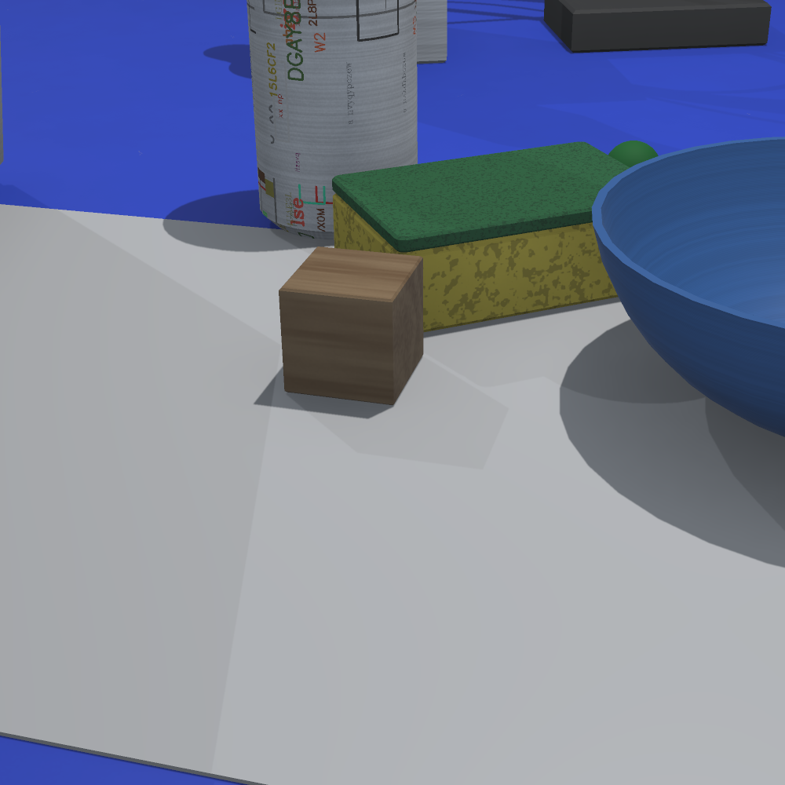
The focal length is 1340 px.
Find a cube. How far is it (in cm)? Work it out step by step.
Location: (352, 324)
Opposite edges: (343, 398), (357, 251)
Span in the image = √((357 - 343)² + (398 - 251)²) = 148 px
Actual span ≈ 5.2 cm
Distance from the camera = focal length · actual span / span in the image = 1340 · 5.2 / 148 = 47.1 cm
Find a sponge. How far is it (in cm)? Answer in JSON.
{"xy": [486, 228], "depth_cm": 48.0}
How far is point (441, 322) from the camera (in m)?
0.491
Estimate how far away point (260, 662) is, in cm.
32.8
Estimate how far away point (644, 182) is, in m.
0.470
